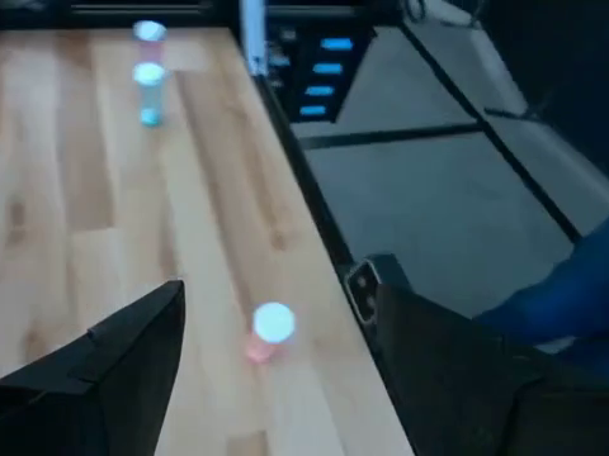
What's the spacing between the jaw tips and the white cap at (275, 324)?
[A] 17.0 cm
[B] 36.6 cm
[A] 17.0 cm

